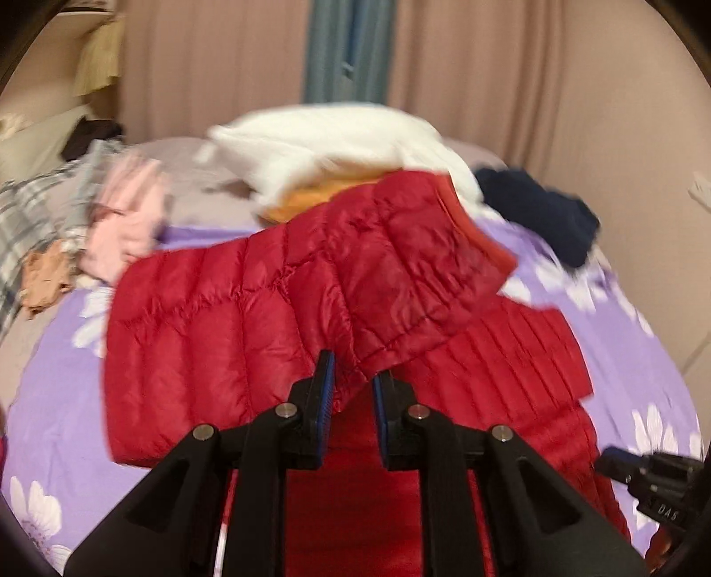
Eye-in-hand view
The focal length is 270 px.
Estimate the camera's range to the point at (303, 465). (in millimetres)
68mm
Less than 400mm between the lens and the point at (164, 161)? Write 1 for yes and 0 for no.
0
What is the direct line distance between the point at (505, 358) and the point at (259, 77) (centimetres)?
118.6cm
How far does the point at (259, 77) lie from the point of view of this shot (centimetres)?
77.5cm
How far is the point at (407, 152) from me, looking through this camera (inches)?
20.0in
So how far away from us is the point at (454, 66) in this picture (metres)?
0.941m
